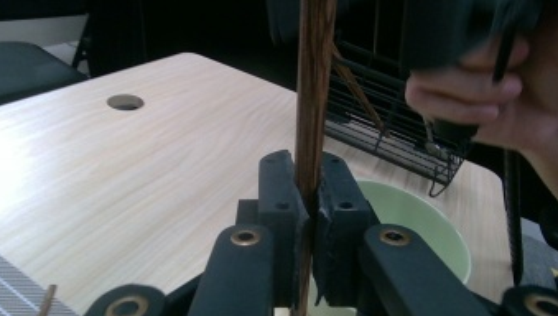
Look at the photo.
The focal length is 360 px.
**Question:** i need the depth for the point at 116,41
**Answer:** 1525 mm

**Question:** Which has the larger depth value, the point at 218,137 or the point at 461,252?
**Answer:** the point at 218,137

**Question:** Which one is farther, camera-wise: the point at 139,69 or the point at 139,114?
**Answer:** the point at 139,69

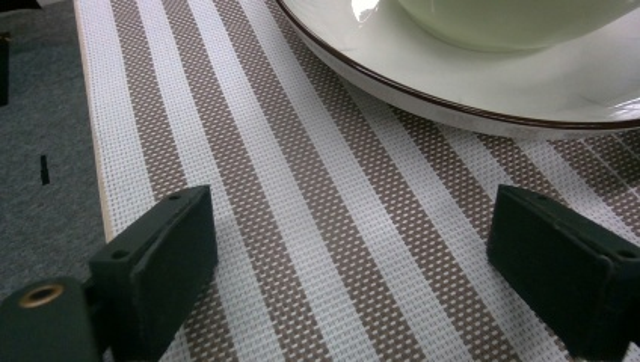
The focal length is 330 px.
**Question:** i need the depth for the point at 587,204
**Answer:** 109 mm

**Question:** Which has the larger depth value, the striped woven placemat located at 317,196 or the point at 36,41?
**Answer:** the point at 36,41

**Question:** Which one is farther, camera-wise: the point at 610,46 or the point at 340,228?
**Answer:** the point at 610,46

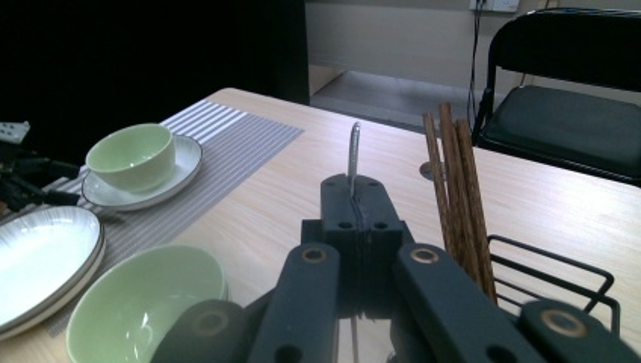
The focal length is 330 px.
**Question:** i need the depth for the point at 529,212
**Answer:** 407 mm

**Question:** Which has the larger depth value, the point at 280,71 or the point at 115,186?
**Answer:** the point at 280,71

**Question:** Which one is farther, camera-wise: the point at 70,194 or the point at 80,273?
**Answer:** the point at 70,194

